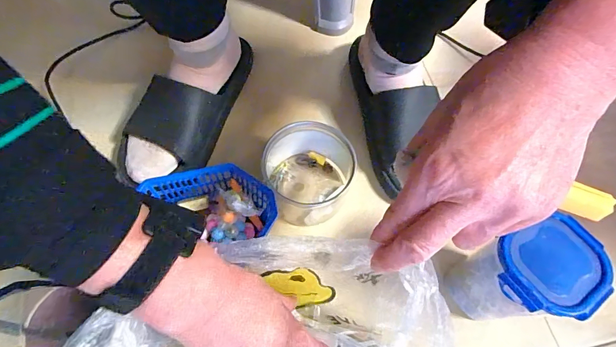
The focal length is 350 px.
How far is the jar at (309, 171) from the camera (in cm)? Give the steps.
Edges: (309, 120), (308, 225)
True span ≈ 12.4 cm
Span in the image = √((309 − 308)² + (225 − 120)²) = 105 px
Distance from the camera = focal length × true span / span in the image = 350 × 12.4 / 105 = 41.3 cm
